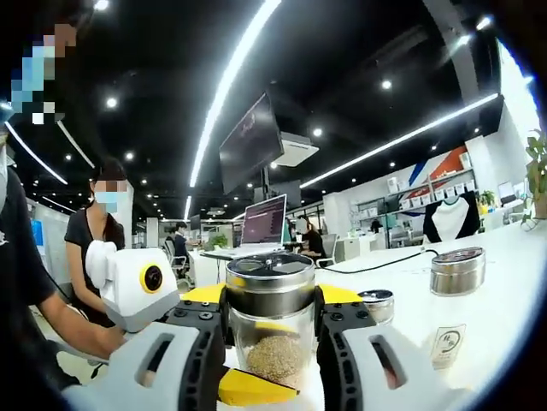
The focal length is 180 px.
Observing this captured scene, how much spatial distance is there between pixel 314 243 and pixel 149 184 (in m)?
5.448

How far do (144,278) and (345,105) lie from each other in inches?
136.73

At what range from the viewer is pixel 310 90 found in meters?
2.414

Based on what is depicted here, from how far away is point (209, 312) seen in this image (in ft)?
0.220

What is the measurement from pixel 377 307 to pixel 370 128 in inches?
161.55

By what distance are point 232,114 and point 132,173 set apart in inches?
145.08

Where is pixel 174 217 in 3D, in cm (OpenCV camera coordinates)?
(-348.9, 45.5, 588.0)

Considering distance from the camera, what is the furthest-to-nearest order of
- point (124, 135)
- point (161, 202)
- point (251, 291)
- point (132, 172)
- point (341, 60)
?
point (161, 202) → point (132, 172) → point (124, 135) → point (341, 60) → point (251, 291)

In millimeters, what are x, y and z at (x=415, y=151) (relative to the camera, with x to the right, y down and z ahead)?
(4122, -1544, 3765)

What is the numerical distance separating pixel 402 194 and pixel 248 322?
5528 millimetres

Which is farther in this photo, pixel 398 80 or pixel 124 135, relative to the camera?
pixel 124 135

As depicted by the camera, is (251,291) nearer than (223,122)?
Yes

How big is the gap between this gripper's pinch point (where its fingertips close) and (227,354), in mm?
169

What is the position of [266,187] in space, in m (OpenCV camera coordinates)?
(-0.028, -0.095, 0.990)

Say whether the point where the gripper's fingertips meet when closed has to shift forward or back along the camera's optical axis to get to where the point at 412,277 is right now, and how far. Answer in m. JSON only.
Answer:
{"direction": "forward", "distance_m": 0.223}

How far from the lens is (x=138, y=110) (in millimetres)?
2189

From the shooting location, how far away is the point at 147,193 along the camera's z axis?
5421 millimetres

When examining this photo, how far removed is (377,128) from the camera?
3193 mm

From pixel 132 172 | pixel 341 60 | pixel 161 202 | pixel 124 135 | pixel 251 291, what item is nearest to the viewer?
pixel 251 291

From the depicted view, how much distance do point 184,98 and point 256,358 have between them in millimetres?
3127

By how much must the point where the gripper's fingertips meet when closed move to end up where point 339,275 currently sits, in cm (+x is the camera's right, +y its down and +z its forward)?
(24.0, 20.1, 46.9)

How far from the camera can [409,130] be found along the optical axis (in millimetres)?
3020

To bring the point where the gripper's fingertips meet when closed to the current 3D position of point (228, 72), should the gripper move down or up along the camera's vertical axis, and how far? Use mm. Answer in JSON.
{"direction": "up", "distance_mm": 1442}

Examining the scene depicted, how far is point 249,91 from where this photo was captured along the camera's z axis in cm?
240.4

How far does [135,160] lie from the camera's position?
3594 mm

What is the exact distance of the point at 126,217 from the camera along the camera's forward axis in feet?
13.381

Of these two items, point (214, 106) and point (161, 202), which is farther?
point (161, 202)
